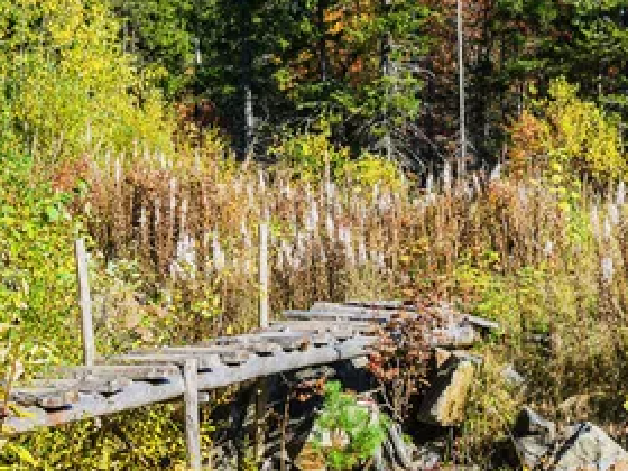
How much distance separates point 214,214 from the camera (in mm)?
10142

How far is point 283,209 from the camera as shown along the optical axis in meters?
11.0

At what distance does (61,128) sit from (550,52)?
65.6 feet

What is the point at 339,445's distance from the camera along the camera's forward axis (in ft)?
10.7

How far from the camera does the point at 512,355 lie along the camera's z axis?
8.45m

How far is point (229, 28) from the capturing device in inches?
1473

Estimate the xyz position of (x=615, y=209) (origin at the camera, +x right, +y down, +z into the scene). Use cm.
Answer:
(282, -24, 972)

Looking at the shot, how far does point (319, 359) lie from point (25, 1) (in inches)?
492

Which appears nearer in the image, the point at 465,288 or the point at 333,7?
the point at 465,288

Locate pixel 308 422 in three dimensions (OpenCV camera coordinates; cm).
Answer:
(-5, 153, 833)

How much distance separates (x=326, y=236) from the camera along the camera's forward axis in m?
10.2

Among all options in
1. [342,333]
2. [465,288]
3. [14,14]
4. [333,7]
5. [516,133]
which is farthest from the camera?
[333,7]

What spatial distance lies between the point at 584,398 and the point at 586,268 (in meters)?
1.71

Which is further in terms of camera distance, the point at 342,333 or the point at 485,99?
the point at 485,99

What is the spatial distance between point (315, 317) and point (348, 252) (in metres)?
1.53

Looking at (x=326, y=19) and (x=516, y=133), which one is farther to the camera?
(x=326, y=19)

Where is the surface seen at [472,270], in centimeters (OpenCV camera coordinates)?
(146, 32, 953)

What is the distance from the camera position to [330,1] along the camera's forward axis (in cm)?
3409

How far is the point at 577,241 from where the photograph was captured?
9935 mm

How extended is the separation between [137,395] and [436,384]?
3191 millimetres

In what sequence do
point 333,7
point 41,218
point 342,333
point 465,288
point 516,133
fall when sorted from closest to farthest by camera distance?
point 41,218 → point 342,333 → point 465,288 → point 516,133 → point 333,7

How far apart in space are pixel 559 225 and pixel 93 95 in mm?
8907

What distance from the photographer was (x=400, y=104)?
28869 millimetres
